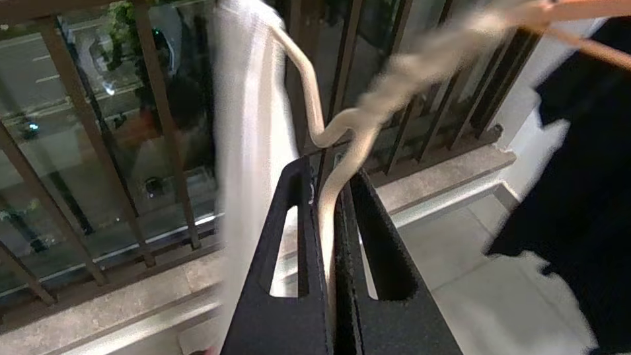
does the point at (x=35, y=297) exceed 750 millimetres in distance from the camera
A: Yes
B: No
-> A: Yes
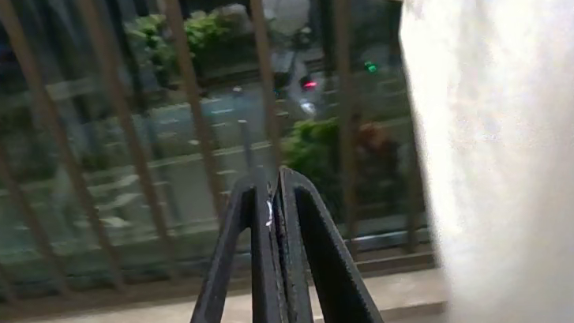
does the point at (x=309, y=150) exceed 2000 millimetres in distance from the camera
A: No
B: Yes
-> A: No
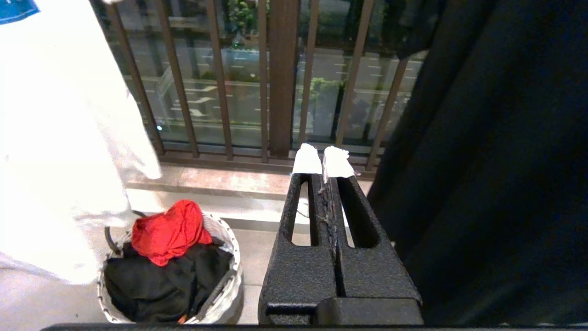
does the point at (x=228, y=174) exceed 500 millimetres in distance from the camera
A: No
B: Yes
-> B: Yes
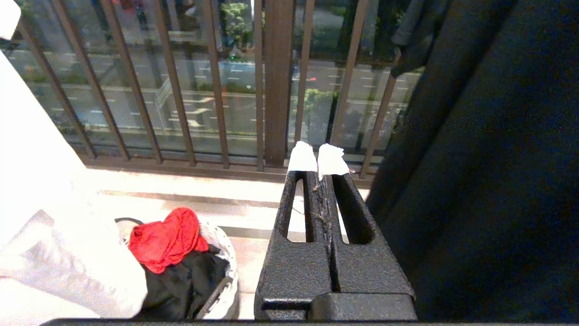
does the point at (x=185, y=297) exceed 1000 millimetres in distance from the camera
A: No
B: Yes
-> A: No
